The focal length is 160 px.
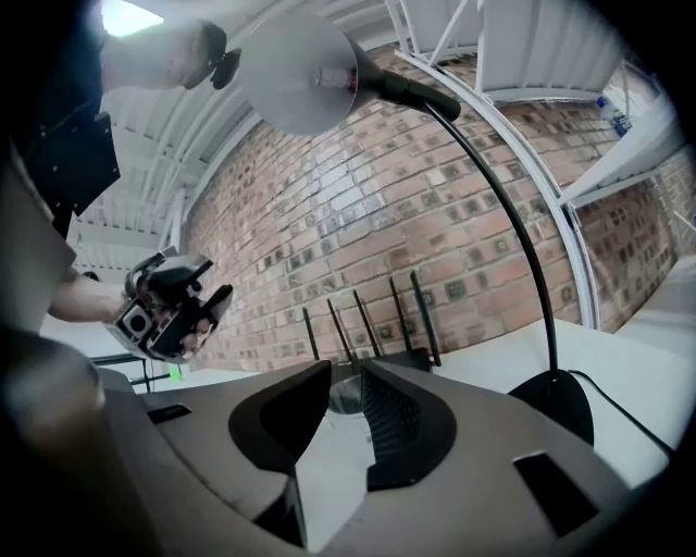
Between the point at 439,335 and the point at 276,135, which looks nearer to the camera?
the point at 439,335

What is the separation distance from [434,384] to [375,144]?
2.252 ft

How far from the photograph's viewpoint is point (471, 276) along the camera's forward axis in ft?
1.194

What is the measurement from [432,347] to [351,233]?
15.42 inches

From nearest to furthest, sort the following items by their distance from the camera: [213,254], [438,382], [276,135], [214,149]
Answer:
[438,382] < [276,135] < [213,254] < [214,149]

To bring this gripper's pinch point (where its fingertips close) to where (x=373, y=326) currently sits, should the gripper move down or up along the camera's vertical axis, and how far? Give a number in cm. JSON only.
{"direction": "down", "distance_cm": 8.9}

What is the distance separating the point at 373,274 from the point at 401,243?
122 millimetres

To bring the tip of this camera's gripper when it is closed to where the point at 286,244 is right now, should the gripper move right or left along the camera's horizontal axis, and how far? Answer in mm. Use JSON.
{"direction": "left", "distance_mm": 240}

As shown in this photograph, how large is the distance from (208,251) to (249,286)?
67.8 cm

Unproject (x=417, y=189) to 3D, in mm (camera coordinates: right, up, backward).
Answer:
(206, 263, -430)

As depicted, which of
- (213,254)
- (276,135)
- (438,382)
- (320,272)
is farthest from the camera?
(213,254)

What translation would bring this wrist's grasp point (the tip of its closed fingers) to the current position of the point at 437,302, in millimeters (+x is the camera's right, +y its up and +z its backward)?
(244, -11, -291)

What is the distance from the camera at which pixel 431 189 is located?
1.353 ft

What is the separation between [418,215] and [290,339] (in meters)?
0.621

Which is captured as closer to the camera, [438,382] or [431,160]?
[438,382]

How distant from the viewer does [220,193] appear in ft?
3.302

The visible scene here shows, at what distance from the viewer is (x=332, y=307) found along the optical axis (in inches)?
20.84

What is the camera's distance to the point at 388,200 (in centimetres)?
46.6

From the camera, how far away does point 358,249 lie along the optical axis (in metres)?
0.502

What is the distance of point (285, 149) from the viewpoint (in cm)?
69.6

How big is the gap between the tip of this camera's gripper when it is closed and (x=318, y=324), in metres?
0.468

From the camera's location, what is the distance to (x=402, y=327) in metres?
0.406

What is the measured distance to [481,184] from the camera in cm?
35.0

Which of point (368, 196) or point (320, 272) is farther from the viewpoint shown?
point (320, 272)

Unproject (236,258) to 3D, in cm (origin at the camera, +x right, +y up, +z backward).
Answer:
(-61.1, 11.2, -80.4)

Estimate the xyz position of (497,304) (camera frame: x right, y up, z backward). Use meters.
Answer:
(0.382, -0.065, -0.330)

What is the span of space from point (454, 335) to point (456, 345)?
2.8 centimetres
